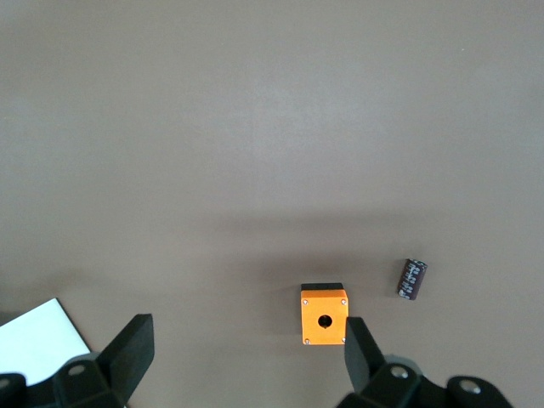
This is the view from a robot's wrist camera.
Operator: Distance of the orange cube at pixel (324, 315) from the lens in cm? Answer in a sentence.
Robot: The depth is 52.8 cm.
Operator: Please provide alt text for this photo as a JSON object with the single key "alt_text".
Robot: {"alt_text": "A view past two black gripper fingers of a plain grey-beige surface with several small objects resting on it."}
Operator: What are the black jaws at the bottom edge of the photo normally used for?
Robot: They are normally used for grasping and holding objects.
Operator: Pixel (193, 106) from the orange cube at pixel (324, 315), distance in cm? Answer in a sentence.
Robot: It's about 40.3 cm.
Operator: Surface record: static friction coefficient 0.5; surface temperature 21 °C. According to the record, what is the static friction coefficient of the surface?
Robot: The static friction coefficient of the surface is recorded as 0.5.
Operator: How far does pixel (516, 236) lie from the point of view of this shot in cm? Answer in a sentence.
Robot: I'd estimate 53.3 cm.
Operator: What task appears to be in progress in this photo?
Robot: Possibly picking up small objects
